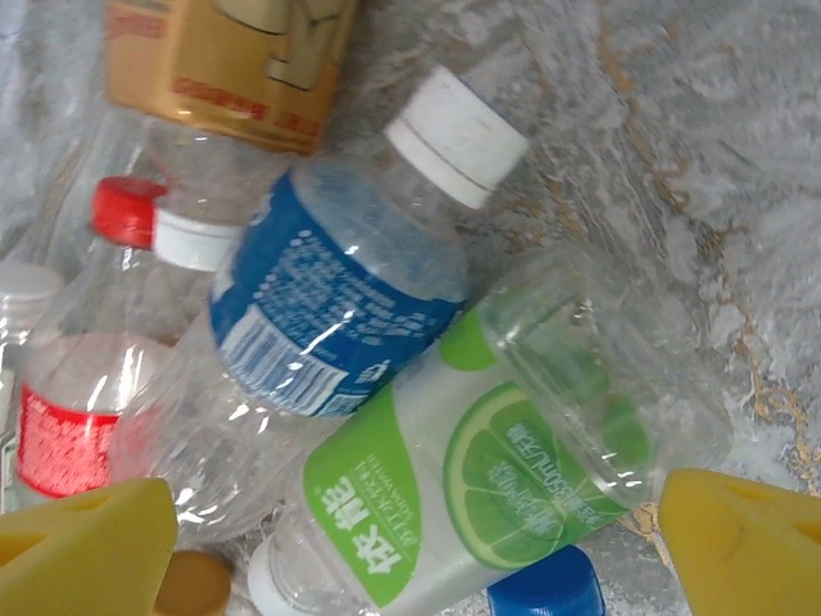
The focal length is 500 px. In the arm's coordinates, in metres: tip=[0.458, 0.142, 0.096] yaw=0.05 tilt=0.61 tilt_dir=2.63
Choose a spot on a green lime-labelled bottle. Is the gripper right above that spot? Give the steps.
Green lime-labelled bottle: pixel (475, 501)
Where the gripper would land: (463, 457)
Error right in the picture ≈ 0.002 m
Error up in the picture ≈ -0.010 m
Picture right, in the arm's axes = (cos(yaw), sin(yaw)) = (cos(0.05), sin(0.05)) = (0.999, 0.050)
Picture up, in the arm's axes = (-sin(yaw), cos(yaw)) = (-0.050, 0.999)
Move = error right × picture right + error up × picture up = 0.002 × (0.999, 0.050) + (-0.010) × (-0.050, 0.999) = (0.002, -0.010) m
Goal = tip + move = (0.458, 0.142) + (0.002, -0.010) = (0.460, 0.132) m
Length of the move = √(0.002² + (-0.010)²) = 0.010 m
Lined up (within 0.02 m)? 0.010 < 0.02, so yes
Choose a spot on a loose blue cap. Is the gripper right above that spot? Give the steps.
Loose blue cap: pixel (545, 593)
Where the gripper would land: (463, 457)
Error right in the picture ≈ 0.014 m
Error up in the picture ≈ -0.041 m
Picture right, in the arm's axes = (cos(yaw), sin(yaw)) = (cos(0.05), sin(0.05)) = (0.999, 0.050)
Picture up, in the arm's axes = (-sin(yaw), cos(yaw)) = (-0.050, 0.999)
Move = error right × picture right + error up × picture up = 0.014 × (0.999, 0.050) + (-0.041) × (-0.050, 0.999) = (0.016, -0.040) m
Goal = tip + move = (0.458, 0.142) + (0.016, -0.040) = (0.474, 0.102) m
Length of the move = √(0.016² + (-0.040)²) = 0.043 m
Lined up (within 0.02 m)? 0.043 ≥ 0.02, so no
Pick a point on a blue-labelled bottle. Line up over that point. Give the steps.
Blue-labelled bottle: pixel (334, 308)
Where the gripper would land: (463, 457)
Error right in the picture ≈ -0.029 m
Error up in the picture ≈ 0.033 m
Picture right, in the arm's axes = (cos(yaw), sin(yaw)) = (cos(0.05), sin(0.05)) = (0.999, 0.050)
Picture up, in the arm's axes = (-sin(yaw), cos(yaw)) = (-0.050, 0.999)
Move = error right × picture right + error up × picture up = -0.029 × (0.999, 0.050) + 0.033 × (-0.050, 0.999) = (-0.031, 0.032) m
Goal = tip + move = (0.458, 0.142) + (-0.031, 0.032) = (0.427, 0.174) m
Length of the move = √((-0.031)² + 0.032²) = 0.045 m
Lined up already (within 0.02 m)? 0.045 ≥ 0.02, so no
